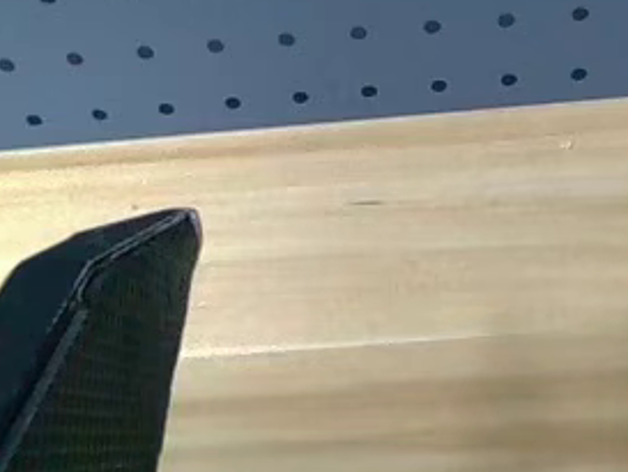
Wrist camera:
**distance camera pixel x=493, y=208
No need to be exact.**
27 centimetres

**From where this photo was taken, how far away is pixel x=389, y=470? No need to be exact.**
22 centimetres

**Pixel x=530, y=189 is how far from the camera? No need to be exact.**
28 centimetres

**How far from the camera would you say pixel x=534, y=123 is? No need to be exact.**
30 centimetres

